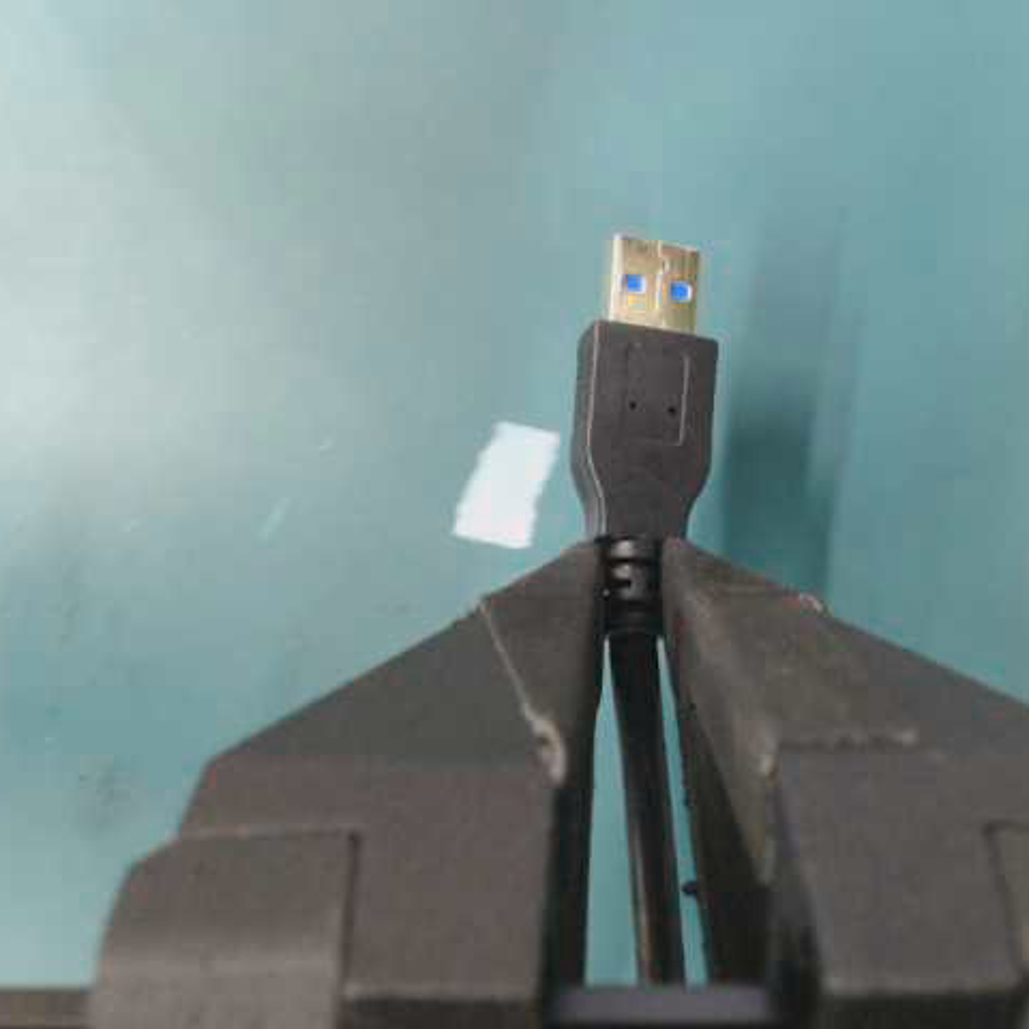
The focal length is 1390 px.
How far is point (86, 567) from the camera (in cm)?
20.1
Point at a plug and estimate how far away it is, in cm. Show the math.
Location: (644, 386)
Endpoints: (578, 384), (713, 393)
Span in the image = sqrt((713 - 578)**2 + (393 - 384)**2) = 135 px
Physical span ~ 1.6 cm
Depth = focal length * physical span / span in the image = 1390 * 1.6 / 135 = 16.5 cm
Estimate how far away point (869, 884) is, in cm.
7.9
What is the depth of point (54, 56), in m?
0.224
